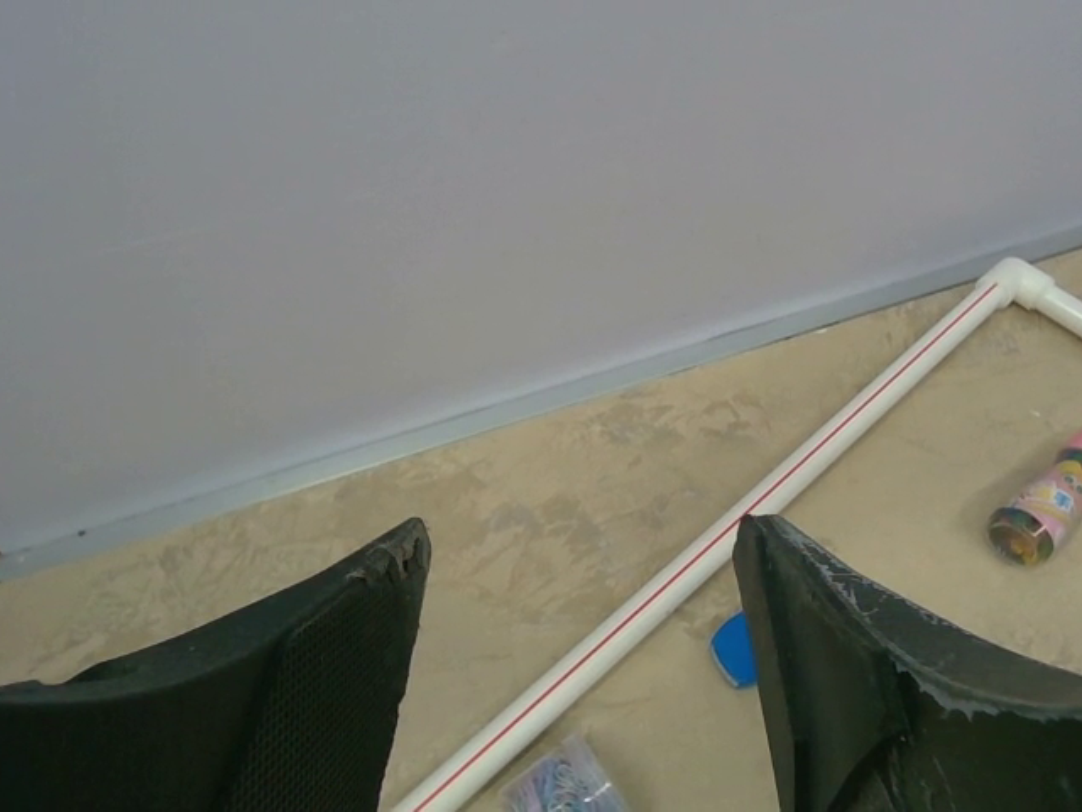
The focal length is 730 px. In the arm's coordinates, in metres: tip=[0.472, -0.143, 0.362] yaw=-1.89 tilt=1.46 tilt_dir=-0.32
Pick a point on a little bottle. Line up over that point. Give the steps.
Little bottle: at (1028, 525)
Going straight down, the gripper lands at: (627, 801)
Gap right in the image ≈ 0.272 m
Gap up in the image ≈ 0.159 m
Image right, in the arm's axes = (cos(yaw), sin(yaw)) = (cos(-1.89), sin(-1.89)) = (-0.314, -0.949)
Image up, in the arm's axes = (-sin(yaw), cos(yaw)) = (0.949, -0.314)
Move = gap right × image right + gap up × image up = 0.272 × (-0.314, -0.949) + 0.159 × (0.949, -0.314) = (0.065, -0.308) m
Target = tip + move = (0.472, -0.143) + (0.065, -0.308) = (0.537, -0.451) m
Length of the move = √(0.065² + (-0.308)²) = 0.315 m
Already lined up (within 0.02 m)? 0.315 ≥ 0.02, so no
